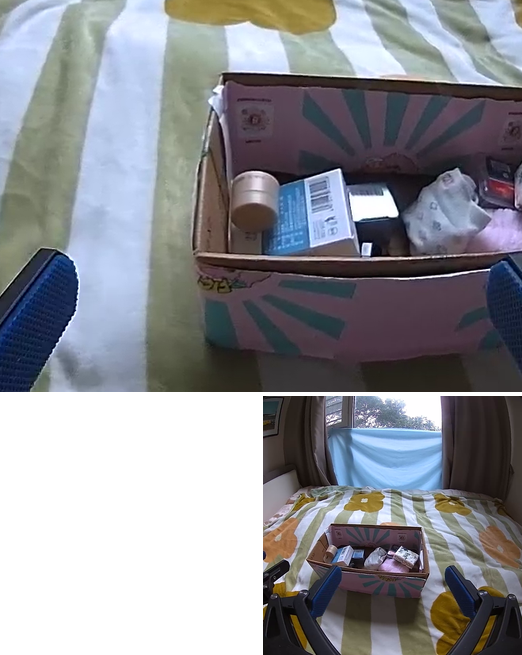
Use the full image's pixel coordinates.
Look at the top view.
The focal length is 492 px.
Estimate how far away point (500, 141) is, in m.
0.395
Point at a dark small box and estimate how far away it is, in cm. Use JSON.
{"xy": [375, 205], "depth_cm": 36.0}
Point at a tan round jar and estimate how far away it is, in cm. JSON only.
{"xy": [252, 199], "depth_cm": 31.9}
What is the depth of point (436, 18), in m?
0.690
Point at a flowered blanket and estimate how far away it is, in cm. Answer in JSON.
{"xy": [93, 124], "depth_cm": 39.4}
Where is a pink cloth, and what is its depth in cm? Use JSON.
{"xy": [517, 236], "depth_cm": 33.4}
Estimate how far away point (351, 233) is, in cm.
31.0
